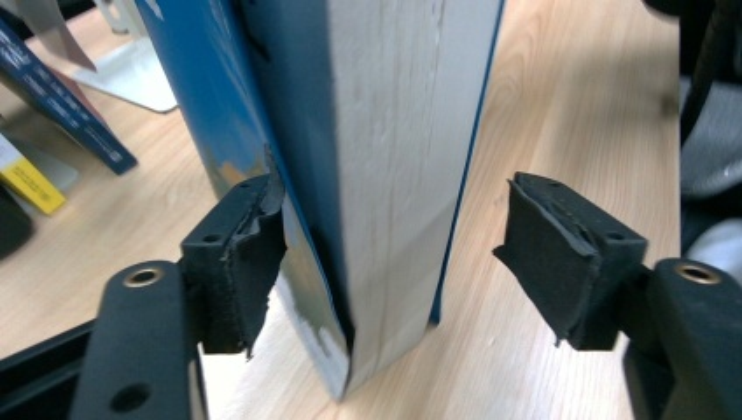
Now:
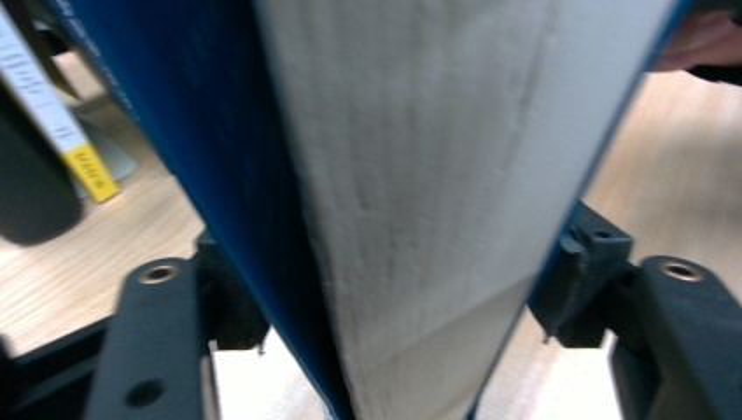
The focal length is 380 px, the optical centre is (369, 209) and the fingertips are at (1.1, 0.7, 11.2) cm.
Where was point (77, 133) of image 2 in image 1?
[10, 152]
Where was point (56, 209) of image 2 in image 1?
[8, 227]
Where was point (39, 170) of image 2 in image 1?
out of view
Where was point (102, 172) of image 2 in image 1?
[45, 184]
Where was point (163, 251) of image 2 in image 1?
[126, 249]
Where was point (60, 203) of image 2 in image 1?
[10, 222]
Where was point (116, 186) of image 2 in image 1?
[62, 196]
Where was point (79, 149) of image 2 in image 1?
[15, 166]
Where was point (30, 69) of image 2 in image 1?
out of view
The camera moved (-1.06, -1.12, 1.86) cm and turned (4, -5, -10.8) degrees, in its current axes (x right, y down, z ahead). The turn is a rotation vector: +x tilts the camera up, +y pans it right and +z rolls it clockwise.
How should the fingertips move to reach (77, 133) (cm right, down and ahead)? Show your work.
Same point in image 1: (10, 152)
Lens distortion: small
With the camera's turn undone = (10, 152) rotated by (-4, 5, 10.8) degrees = (85, 124)
Shift in y = 124 - 133 = -9 px, too small to triangulate
Depth by eye ≈ 20.6 cm
Right of the camera ≈ -16.0 cm
Down from the camera ≈ -4.1 cm
From the fingertips = (right, down, depth) - fingertips = (-16.0, -4.1, 20.6) - (1.1, 0.7, 11.2) = (-17.1, -4.8, 9.4) cm
Is that point where the fingertips would close? no
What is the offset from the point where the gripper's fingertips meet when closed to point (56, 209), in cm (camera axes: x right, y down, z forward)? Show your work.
Same point in image 1: (8, 227)
Lens distortion: small
With the camera's turn undone = (8, 227) rotated by (-4, 5, 10.8) degrees = (67, 191)
Shift in y = 191 - 209 = -18 px
Pixels from centre = 191 - 209 = -18 px
Depth = (focal length × move down - pixels from centre × move ahead) / shift = (380 × (-1.12) - (-18) × 1.86) / (-18) = (-425.6 - (-33.48)) / (-18) = -392.12 / (-18) = 21.8 cm
Right of the camera = (x - centre x) × depth / focal length = (56 - 369) × 21.8 / 380 = -18.0 cm
Down from the camera = (y - centre y) × depth / focal length = (209 - 209) × 21.8 / 380 = 0.0 cm
From the fingertips = (right, down, depth) - fingertips = (-18.0, 0.0, 21.8) - (1.1, 0.7, 11.2) = (-19.1, -0.7, 10.6) cm
Is that point where the fingertips would close? no
